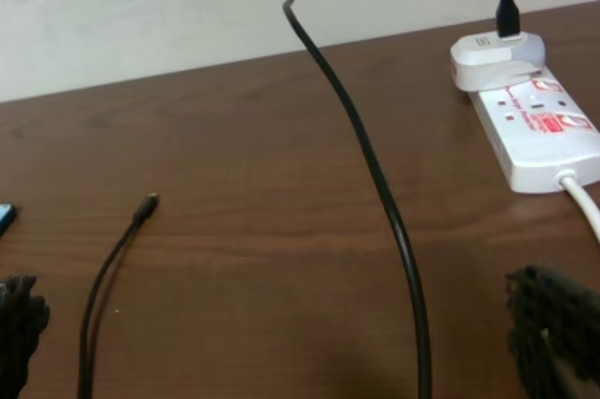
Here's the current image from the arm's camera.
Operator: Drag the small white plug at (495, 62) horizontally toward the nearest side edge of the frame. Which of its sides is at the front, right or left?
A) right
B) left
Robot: A
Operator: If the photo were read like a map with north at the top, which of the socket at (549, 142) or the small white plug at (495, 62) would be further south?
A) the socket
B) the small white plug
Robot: A
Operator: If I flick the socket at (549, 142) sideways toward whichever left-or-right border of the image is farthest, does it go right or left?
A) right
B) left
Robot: B
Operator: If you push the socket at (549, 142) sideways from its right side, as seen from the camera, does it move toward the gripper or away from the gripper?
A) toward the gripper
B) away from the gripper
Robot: A
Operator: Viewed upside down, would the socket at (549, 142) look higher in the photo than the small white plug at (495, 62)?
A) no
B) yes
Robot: B
